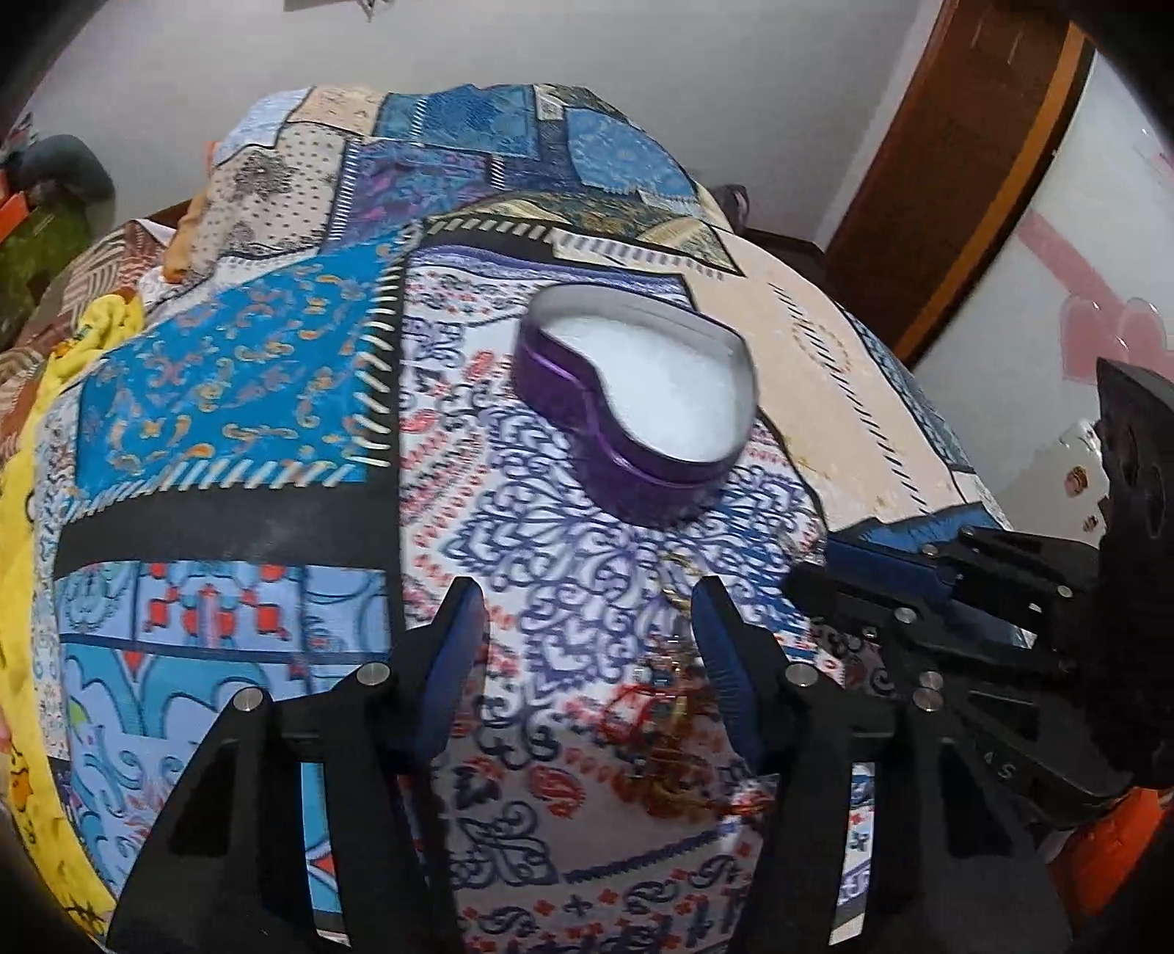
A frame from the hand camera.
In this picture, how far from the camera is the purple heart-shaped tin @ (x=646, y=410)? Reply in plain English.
I'd say 15.7 centimeters.
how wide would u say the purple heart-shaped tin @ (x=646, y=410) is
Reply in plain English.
9.0 centimeters wide.
